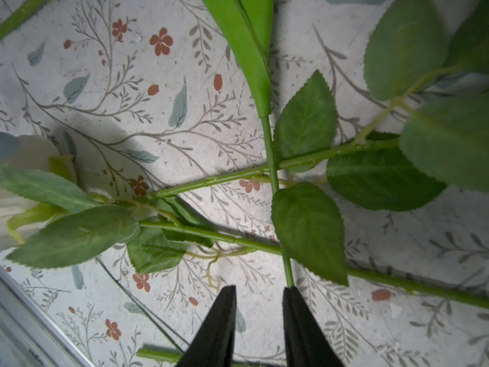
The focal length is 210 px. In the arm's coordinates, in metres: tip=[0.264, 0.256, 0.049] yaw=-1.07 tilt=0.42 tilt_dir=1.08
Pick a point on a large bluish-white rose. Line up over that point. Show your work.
Large bluish-white rose: at (28, 148)
Where the gripper would land: (276, 257)
Offset right in the picture ≈ -0.169 m
Offset up in the picture ≈ 0.065 m
Picture right, in the arm's axes = (cos(yaw), sin(yaw)) = (cos(-1.07), sin(-1.07)) = (0.480, -0.877)
Picture up, in the arm's axes = (-sin(yaw), cos(yaw)) = (0.877, 0.480)
Move = offset right × picture right + offset up × picture up = -0.169 × (0.480, -0.877) + 0.065 × (0.877, 0.480) = (-0.024, 0.179) m
Goal = tip + move = (0.264, 0.256) + (-0.024, 0.179) = (0.240, 0.435) m
Distance to move = √((-0.024)² + 0.179²) = 0.181 m
Lined up before the move (within 0.02 m)? 0.181 ≥ 0.02, so no
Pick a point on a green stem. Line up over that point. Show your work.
Green stem: at (476, 301)
Where the gripper would land: (276, 257)
Offset right in the picture ≈ 0.107 m
Offset up in the picture ≈ -0.010 m
Picture right, in the arm's axes = (cos(yaw), sin(yaw)) = (cos(-1.07), sin(-1.07)) = (0.480, -0.877)
Picture up, in the arm's axes = (-sin(yaw), cos(yaw)) = (0.877, 0.480)
Move = offset right × picture right + offset up × picture up = 0.107 × (0.480, -0.877) + (-0.010) × (0.877, 0.480) = (0.043, -0.099) m
Goal = tip + move = (0.264, 0.256) + (0.043, -0.099) = (0.307, 0.157) m
Distance to move = √(0.043² + (-0.099)²) = 0.108 m
Lined up before the move (within 0.02 m)? 0.108 ≥ 0.02, so no
